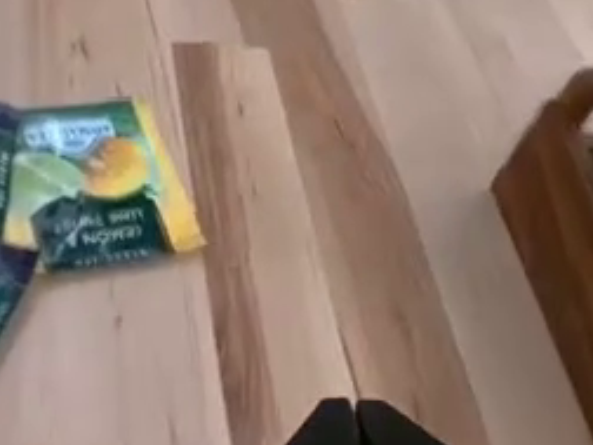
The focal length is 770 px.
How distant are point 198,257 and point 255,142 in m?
0.065

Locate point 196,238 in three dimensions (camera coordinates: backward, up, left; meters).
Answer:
(-0.269, -0.006, 0.035)

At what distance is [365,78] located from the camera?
1.171 feet

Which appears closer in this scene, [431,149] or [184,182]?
[184,182]

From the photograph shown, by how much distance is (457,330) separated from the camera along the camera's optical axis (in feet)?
0.906

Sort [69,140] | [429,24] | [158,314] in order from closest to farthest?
[158,314], [69,140], [429,24]

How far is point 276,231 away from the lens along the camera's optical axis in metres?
0.284

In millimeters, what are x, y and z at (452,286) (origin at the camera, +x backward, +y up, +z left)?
(-290, -24, -59)

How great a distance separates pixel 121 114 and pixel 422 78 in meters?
0.147

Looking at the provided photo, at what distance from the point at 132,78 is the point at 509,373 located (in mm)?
187

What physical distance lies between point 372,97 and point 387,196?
59 mm

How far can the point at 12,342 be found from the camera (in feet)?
0.752

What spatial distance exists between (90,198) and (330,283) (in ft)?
0.292

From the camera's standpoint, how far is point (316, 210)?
0.297 metres

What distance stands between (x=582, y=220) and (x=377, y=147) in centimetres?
9.2

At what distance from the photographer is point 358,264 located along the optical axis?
0.284 metres

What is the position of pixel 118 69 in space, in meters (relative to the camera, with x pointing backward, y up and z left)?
(-0.320, 0.062, 0.072)

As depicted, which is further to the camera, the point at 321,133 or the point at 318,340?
the point at 321,133

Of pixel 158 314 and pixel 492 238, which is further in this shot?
pixel 492 238

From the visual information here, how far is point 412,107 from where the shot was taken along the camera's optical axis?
353 mm

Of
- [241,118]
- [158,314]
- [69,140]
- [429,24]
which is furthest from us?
[429,24]

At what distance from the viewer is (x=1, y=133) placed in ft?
0.900

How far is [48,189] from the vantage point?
0.868ft
